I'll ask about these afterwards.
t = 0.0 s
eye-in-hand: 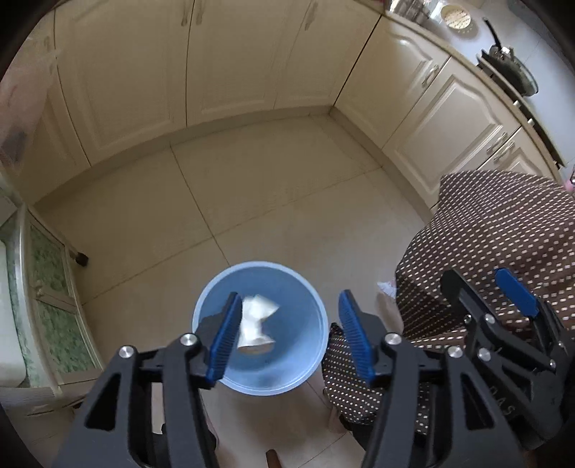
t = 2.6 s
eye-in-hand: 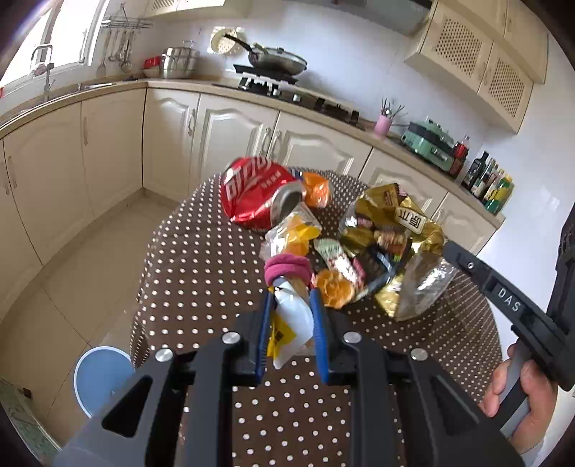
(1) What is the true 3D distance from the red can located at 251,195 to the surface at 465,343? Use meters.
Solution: About 0.347 m
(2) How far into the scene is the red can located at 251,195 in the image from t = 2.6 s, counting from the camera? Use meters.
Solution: About 0.258 m
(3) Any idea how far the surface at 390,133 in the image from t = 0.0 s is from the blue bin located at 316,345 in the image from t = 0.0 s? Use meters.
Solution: About 1.041 m
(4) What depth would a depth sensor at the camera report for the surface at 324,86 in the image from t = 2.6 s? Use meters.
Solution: About 1.128 m
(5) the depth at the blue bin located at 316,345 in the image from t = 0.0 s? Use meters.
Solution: About 0.380 m
